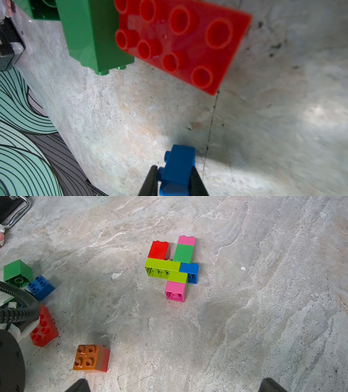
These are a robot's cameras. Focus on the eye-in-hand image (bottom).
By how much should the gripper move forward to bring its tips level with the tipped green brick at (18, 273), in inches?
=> about 9.9 in
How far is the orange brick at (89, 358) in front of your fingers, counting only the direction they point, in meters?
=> about 0.110 m
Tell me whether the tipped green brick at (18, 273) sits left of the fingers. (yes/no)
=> yes
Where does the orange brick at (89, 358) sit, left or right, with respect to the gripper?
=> left
